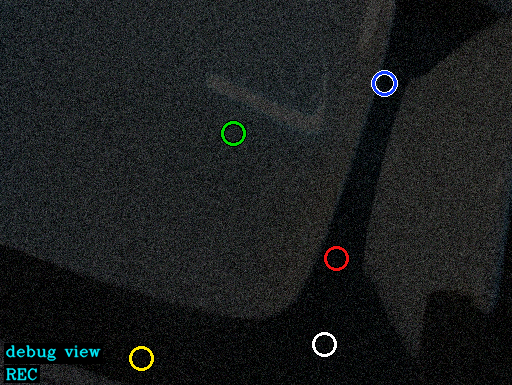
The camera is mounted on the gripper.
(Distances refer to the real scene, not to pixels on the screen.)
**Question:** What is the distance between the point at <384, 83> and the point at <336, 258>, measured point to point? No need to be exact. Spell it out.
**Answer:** One hundred nineteen millimetres

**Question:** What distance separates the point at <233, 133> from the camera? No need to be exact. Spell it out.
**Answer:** Three hundred two millimetres

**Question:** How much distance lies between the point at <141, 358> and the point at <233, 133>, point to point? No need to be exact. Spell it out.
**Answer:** One hundred fifty-two millimetres

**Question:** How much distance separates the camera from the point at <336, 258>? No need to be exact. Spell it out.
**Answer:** Three hundred seventeen millimetres

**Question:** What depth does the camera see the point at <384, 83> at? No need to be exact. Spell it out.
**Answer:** Three hundred eleven millimetres

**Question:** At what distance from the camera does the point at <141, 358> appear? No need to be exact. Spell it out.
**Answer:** Three hundred eight millimetres

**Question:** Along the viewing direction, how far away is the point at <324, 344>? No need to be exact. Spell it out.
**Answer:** Three hundred twenty millimetres

